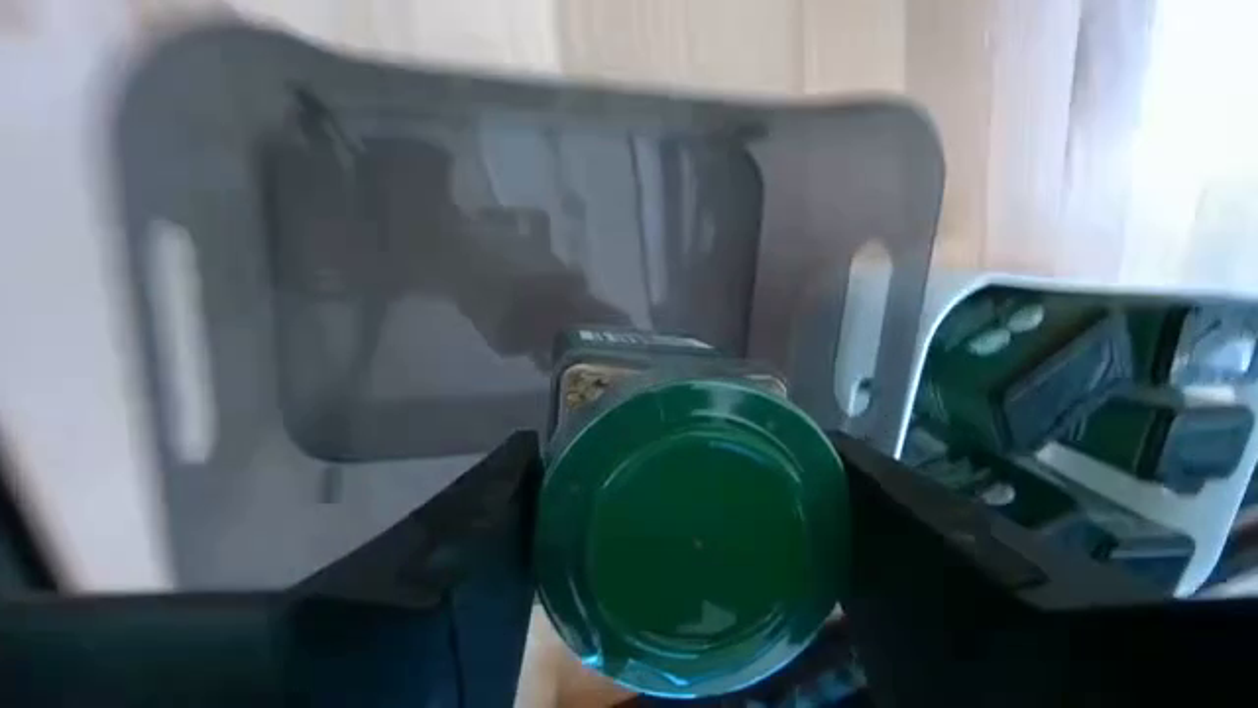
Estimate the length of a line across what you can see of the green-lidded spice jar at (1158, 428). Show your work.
Real size ≈ 3.7 cm
Endpoints: (1142, 478), (1172, 389)
Size in pixels = √((1172 − 1142)² + (478 − 389)²) = 94 px
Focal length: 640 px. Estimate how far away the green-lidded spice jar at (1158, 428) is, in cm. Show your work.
Distance = focal length × real size / size in pixels = 640 × 3.7 / 94 = 25.2 cm
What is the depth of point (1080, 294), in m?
0.228
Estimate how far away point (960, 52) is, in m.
0.264
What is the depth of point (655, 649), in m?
0.086
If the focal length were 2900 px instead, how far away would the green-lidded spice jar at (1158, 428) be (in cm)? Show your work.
Distance = focal length × real size / size in pixels = 2900 × 3.7 / 94 = 114.1 cm
